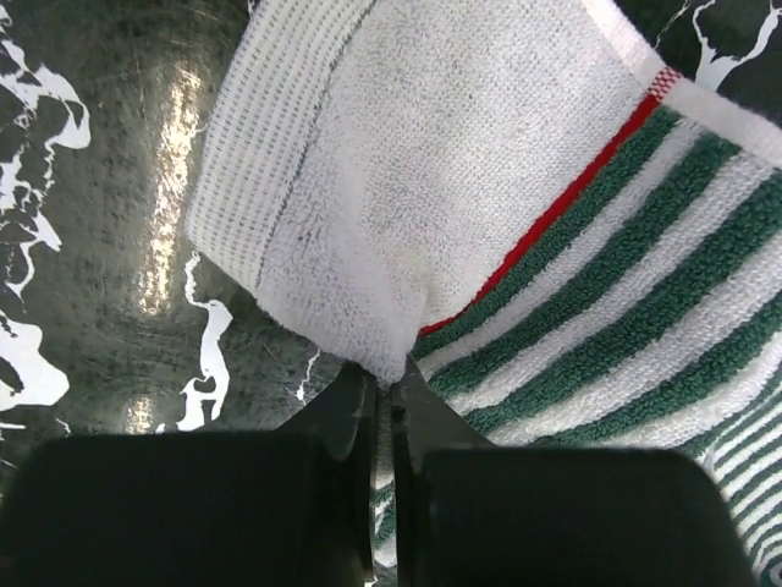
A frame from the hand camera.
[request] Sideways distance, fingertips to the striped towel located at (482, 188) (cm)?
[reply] 2.6 cm right
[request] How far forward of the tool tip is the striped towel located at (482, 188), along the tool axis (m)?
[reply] 0.024 m
